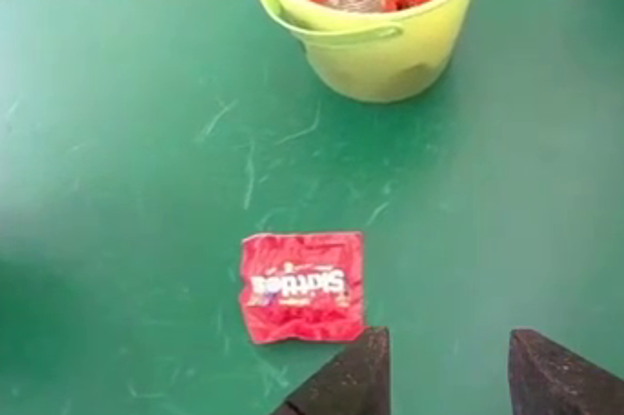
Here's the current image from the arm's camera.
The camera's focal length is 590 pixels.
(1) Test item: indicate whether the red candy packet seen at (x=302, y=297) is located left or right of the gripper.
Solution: To bring the tool in line with the red candy packet seen at (x=302, y=297), nudge it left.
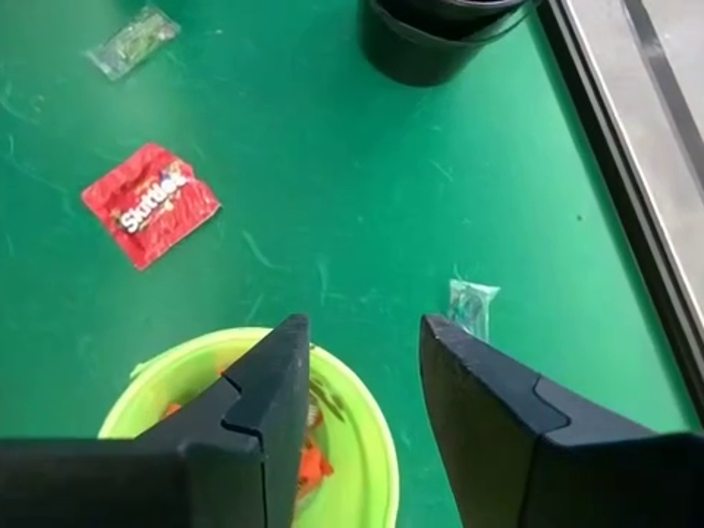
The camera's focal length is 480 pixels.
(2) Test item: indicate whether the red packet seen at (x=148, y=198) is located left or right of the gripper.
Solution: To bring the tool in line with the red packet seen at (x=148, y=198), nudge it left.
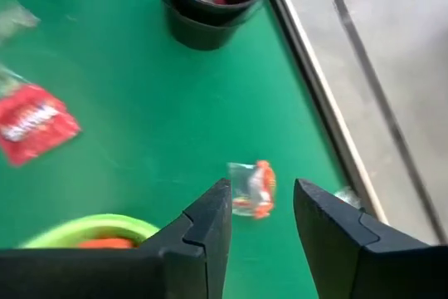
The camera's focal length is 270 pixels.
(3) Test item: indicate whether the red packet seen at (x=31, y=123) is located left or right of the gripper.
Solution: To bring the tool in line with the red packet seen at (x=31, y=123), nudge it left.
